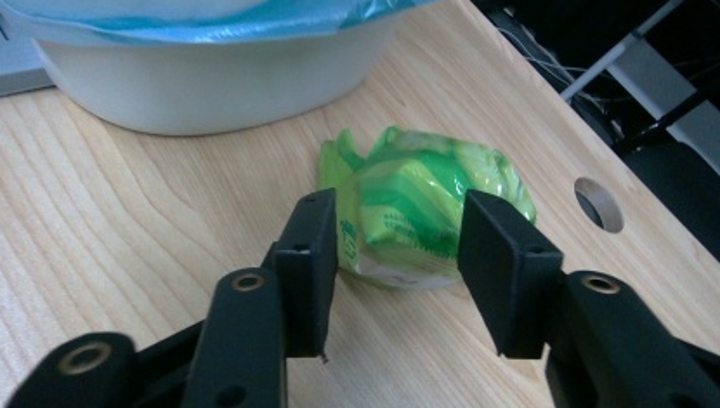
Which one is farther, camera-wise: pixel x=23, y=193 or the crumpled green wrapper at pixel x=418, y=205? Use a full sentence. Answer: Between the crumpled green wrapper at pixel x=418, y=205 and pixel x=23, y=193, the one that lies farther from the camera is pixel x=23, y=193.
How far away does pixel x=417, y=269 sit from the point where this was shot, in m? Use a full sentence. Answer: Looking through the camera, pixel x=417, y=269 is about 0.129 meters away.
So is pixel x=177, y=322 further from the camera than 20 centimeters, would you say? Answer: no
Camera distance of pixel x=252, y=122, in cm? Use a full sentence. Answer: The estimated depth of pixel x=252, y=122 from the camera is 18.3 centimeters.
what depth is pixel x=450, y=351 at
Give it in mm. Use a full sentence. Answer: Pixel x=450, y=351 sits 174 millimeters from the camera.
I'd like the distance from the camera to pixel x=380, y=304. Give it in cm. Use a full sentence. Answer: The z-distance from the camera to pixel x=380, y=304 is 17.1 centimeters.
